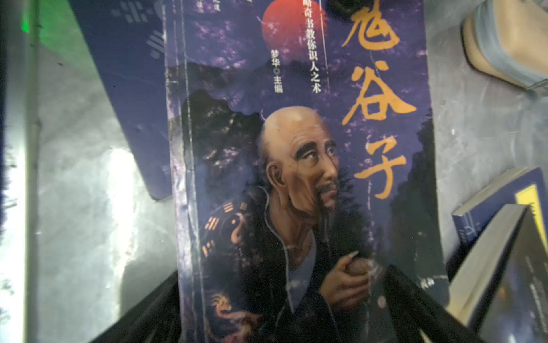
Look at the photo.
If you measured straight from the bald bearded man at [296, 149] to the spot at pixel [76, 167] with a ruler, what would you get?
9.8 cm.
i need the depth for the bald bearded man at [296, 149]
8.7 cm.
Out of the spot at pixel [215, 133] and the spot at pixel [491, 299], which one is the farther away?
The spot at pixel [491, 299].
